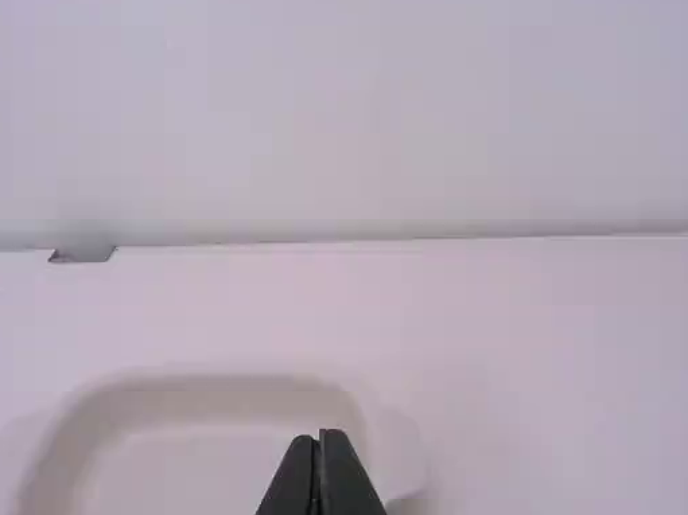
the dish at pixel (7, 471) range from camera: 263 millimetres.
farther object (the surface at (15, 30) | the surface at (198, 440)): The surface at (15, 30).
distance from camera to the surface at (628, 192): 609 millimetres.
